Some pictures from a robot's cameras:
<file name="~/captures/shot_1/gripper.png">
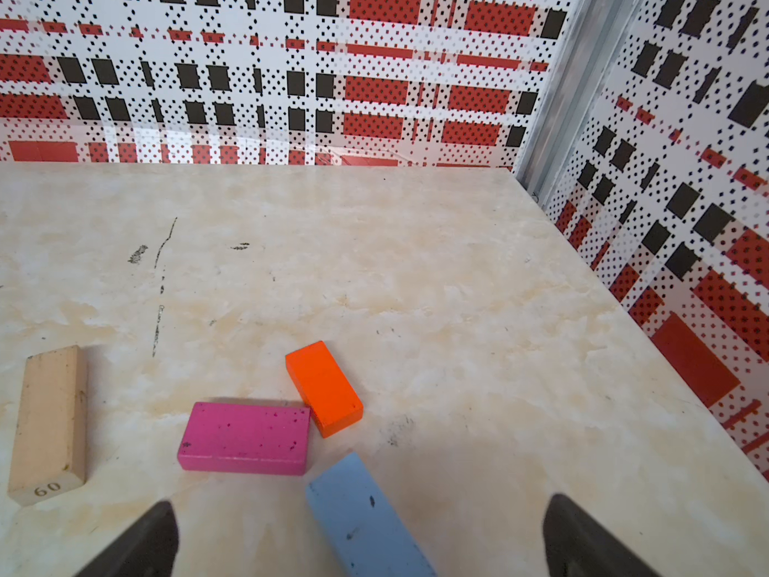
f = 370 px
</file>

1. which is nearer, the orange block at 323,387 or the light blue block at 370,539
The light blue block.
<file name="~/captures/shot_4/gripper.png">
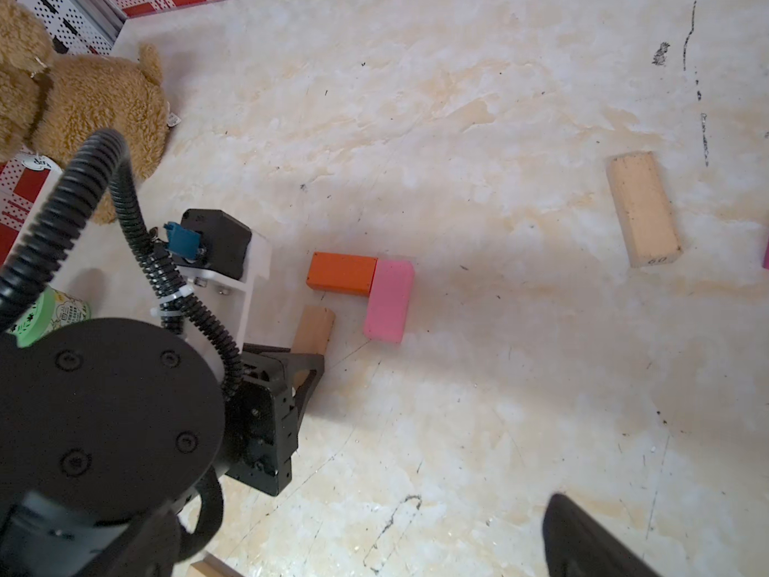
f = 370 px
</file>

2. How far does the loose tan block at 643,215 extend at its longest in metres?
About 0.079 metres.
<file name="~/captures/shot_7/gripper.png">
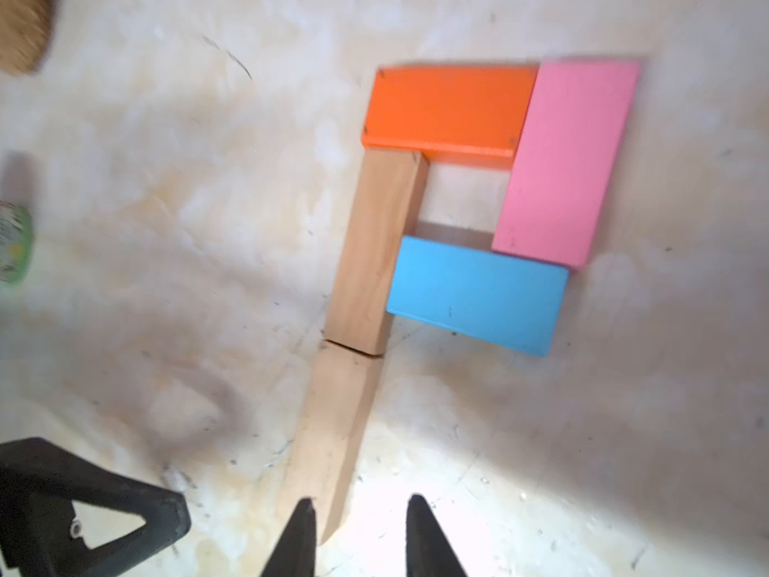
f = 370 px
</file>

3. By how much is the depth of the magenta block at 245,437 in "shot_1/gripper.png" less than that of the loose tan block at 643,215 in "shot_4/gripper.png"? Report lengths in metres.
0.066 metres.
